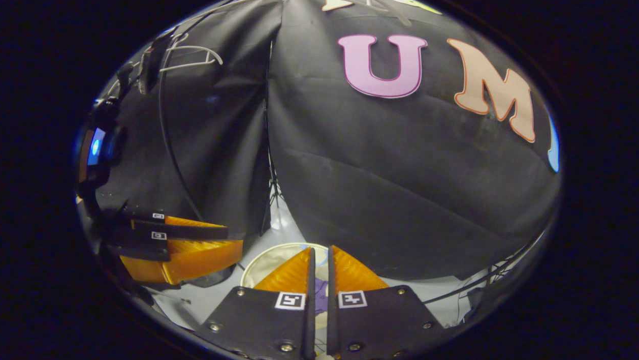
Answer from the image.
Input: Estimate the camera's range to the spot at pixel column 430, row 275. I need it in cm.
Output: The range from the camera to the spot at pixel column 430, row 275 is 59.1 cm.
Input: What's the depth of the spot at pixel column 234, row 133 in this frame, in cm?
Output: Seen from the camera, the spot at pixel column 234, row 133 lies at a depth of 61.9 cm.
Input: I need the depth offset of the spot at pixel column 376, row 266 relative to the spot at pixel column 409, row 99, please. I need it in cm.
Output: Subtracting the depth of the spot at pixel column 409, row 99 from that of the spot at pixel column 376, row 266 gives 40.0 cm.
Input: How distant is the spot at pixel column 435, row 144 from the spot at pixel column 351, row 198, in cm?
Output: The 3D distance between the spot at pixel column 351, row 198 and the spot at pixel column 435, row 144 comes to 41.0 cm.
Input: The spot at pixel column 430, row 275 is how far from the spot at pixel column 234, row 133, in cm?
Output: Measured point to point, the spot at pixel column 234, row 133 and the spot at pixel column 430, row 275 are 131.3 cm apart.
Input: Straight-line distance, the spot at pixel column 409, row 99 to the spot at pixel column 366, row 104, in cm?
Output: Measured point to point, the spot at pixel column 409, row 99 and the spot at pixel column 366, row 104 are 14.5 cm apart.
Input: Pick the nearer of the spot at pixel column 435, row 144 and the spot at pixel column 366, row 104.
Output: For the spot at pixel column 435, row 144 versus the spot at pixel column 366, row 104, closer to the camera is the spot at pixel column 435, row 144.
Input: Report the depth value at the spot at pixel column 351, row 198. I need it in cm.
Output: Looking through the camera, the spot at pixel column 351, row 198 is about 66.1 cm away.
